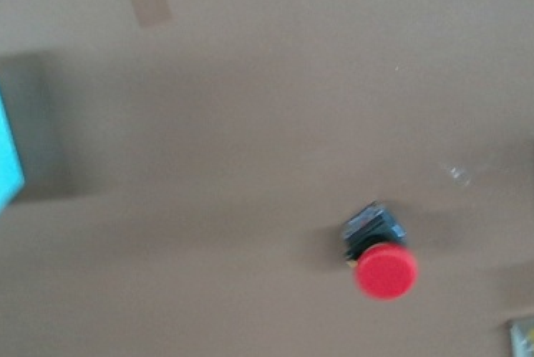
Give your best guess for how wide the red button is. 0.039 m
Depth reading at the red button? 0.350 m
